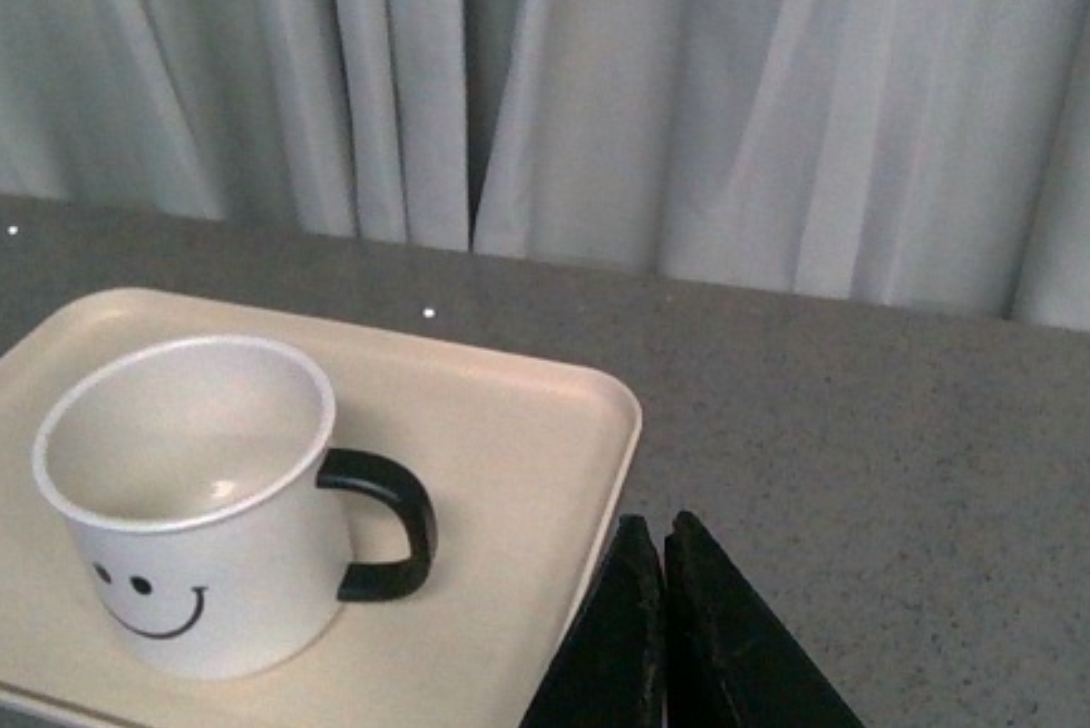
- What would you say the width of the mug at [185, 459] is? No need to be exact.
- 0.08 m
- The mug at [185, 459], length end to end? No need to be exact.
- 0.12 m
- How far off is the mug at [185, 459] from whoever took this picture? No need to be exact.
- 0.37 m
